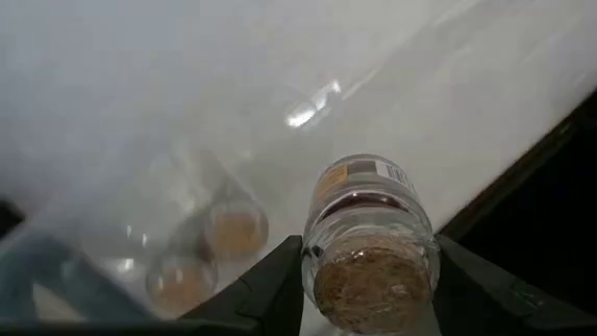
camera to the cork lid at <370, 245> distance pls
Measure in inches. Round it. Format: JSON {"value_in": 3}
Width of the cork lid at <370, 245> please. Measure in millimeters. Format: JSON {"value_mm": 28}
